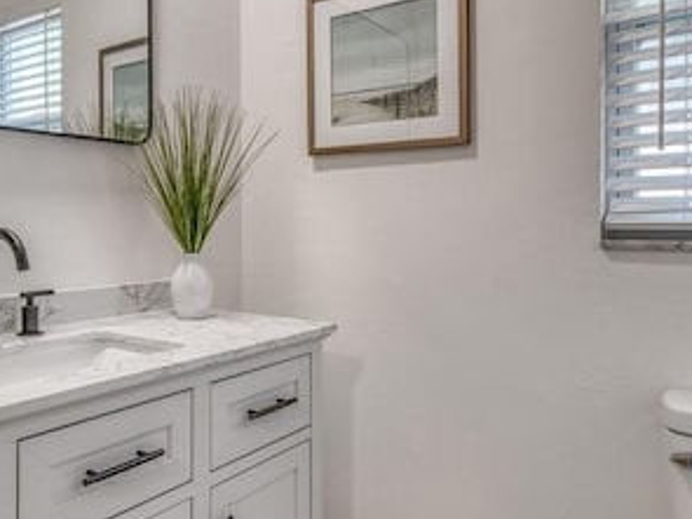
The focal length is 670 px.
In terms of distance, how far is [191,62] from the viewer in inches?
73.0

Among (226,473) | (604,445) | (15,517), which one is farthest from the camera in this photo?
(604,445)

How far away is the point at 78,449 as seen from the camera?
3.23 feet

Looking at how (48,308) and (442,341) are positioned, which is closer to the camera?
(48,308)

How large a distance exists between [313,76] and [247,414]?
99cm

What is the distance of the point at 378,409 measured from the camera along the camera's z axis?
1.87m

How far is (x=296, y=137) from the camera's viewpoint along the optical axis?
1.95 meters

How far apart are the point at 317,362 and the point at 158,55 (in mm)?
932

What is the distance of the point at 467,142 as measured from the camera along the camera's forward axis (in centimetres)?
167

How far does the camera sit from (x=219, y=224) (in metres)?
1.98

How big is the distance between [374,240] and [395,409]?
1.49ft

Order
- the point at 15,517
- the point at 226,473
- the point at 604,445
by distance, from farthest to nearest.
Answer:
the point at 604,445 > the point at 226,473 > the point at 15,517

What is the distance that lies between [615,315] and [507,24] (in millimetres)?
705

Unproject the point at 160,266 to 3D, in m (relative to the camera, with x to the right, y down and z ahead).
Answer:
(-0.52, 0.02, 1.79)

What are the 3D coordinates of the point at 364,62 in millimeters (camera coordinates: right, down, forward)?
(42, -537, 1800)

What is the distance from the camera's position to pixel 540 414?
1650mm

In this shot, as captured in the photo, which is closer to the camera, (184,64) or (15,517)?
(15,517)

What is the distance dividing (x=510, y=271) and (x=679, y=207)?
14.7 inches

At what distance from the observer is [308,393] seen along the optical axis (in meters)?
1.54

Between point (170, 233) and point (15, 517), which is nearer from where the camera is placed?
point (15, 517)

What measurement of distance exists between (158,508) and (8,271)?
65cm

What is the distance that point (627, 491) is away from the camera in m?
1.56

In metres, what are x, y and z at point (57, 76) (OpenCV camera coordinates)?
(-0.68, -0.43, 1.47)
